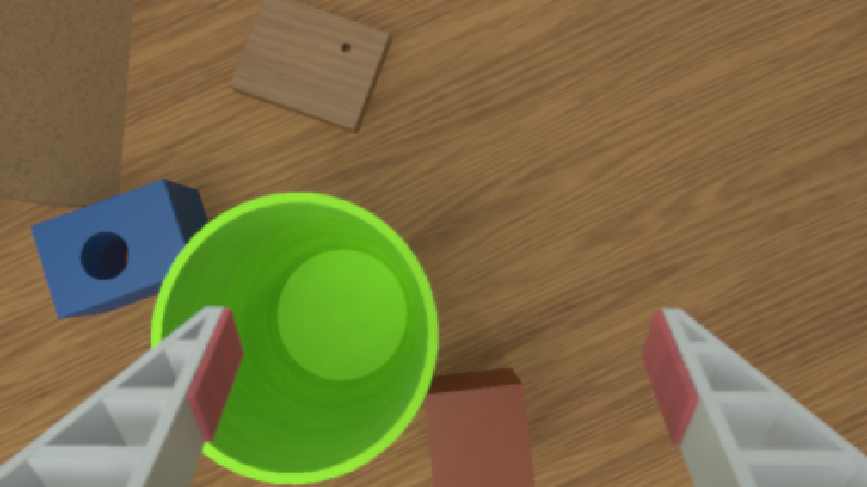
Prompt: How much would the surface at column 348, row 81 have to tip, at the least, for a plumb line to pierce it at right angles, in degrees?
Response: 0

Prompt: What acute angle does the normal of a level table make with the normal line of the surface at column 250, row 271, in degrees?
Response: 80

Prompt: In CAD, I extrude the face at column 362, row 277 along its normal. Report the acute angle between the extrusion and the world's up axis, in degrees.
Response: 0

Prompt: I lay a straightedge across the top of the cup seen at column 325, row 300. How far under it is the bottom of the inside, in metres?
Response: 0.09

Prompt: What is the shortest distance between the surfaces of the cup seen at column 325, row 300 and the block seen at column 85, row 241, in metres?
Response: 0.02

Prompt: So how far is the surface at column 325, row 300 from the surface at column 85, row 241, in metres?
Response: 0.11

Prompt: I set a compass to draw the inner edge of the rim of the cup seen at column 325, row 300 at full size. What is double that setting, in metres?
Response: 0.09

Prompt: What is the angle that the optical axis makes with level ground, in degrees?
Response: 87

